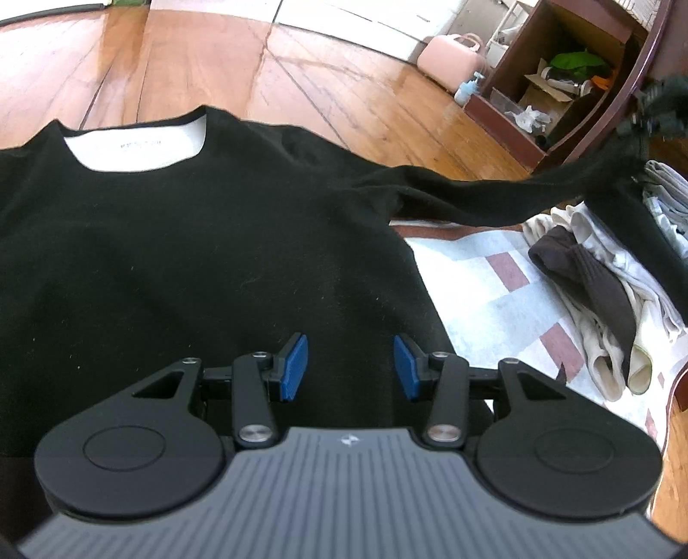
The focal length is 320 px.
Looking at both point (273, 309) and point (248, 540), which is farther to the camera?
point (273, 309)

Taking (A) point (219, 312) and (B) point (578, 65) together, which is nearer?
(A) point (219, 312)

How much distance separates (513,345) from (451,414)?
266 millimetres

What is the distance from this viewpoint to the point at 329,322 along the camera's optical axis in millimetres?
209

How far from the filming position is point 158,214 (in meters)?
0.198

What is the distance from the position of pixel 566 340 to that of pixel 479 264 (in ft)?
0.539

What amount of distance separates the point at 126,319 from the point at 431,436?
0.170 m

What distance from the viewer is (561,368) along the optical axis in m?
0.298

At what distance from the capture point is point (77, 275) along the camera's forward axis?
0.142m

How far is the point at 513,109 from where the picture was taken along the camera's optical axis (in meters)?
0.862

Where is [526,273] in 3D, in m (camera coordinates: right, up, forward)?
(0.250, 0.008, 0.386)

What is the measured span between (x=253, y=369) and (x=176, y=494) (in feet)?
0.178

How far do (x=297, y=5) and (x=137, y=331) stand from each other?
121.8cm

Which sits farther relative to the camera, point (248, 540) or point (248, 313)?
point (248, 313)

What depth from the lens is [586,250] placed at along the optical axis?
33.5 centimetres

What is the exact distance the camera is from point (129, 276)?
0.162m

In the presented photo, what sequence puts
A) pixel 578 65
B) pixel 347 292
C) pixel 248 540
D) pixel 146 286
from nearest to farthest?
pixel 248 540
pixel 146 286
pixel 347 292
pixel 578 65

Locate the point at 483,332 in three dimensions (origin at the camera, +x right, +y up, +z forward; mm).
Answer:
(133, -51, 282)

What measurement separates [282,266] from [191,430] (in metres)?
0.169

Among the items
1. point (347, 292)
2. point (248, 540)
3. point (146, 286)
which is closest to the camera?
point (248, 540)

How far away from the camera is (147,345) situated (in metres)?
0.152

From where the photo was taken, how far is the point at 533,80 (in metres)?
0.822

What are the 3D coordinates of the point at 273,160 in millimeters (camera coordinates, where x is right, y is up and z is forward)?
(-69, 115, 289)
